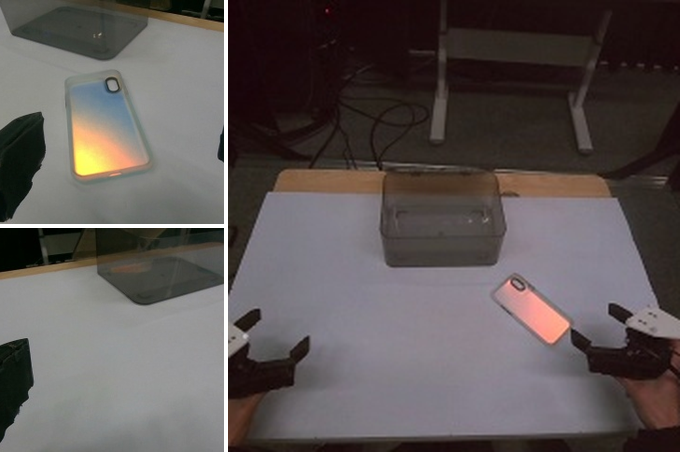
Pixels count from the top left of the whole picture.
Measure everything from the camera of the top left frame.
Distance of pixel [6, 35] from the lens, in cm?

37.8

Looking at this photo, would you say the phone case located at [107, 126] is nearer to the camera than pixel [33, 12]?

yes

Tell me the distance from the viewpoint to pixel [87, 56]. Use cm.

31.7

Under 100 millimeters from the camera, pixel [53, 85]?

no

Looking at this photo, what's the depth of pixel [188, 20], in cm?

45.6

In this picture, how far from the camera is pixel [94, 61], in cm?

30.7

